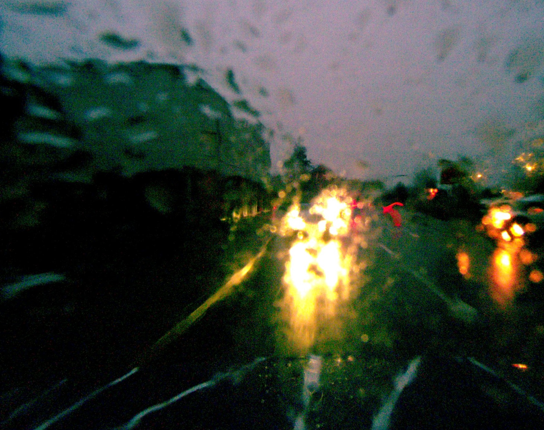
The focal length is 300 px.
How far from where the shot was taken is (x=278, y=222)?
21.6 m

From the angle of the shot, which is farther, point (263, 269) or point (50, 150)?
point (50, 150)

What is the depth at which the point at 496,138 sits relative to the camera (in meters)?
16.7

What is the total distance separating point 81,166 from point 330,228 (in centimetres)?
1295

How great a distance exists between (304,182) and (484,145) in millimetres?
42898

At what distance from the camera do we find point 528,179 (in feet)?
62.7

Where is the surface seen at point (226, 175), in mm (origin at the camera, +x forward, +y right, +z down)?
(23346, -3174, -2939)

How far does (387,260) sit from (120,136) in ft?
49.2

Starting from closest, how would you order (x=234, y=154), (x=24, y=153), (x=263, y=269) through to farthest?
(x=263, y=269), (x=24, y=153), (x=234, y=154)

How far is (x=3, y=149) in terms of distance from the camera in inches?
338

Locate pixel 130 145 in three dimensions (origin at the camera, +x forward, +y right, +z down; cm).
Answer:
(1696, -716, -366)

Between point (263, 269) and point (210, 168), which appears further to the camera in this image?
point (210, 168)

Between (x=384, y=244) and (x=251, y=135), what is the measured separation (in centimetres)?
2168

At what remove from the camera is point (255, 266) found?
327 inches

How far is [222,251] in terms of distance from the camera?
10.6 meters

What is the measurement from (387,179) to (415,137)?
1456 inches

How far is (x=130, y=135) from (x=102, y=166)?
85.4 inches

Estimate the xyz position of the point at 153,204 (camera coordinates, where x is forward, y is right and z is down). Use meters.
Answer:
(20.33, -7.20, -0.67)

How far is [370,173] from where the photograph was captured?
57690mm

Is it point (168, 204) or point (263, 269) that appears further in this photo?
point (168, 204)

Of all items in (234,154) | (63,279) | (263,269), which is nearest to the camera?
(63,279)

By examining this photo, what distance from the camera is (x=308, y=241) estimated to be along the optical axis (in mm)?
13179

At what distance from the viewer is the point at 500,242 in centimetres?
1095
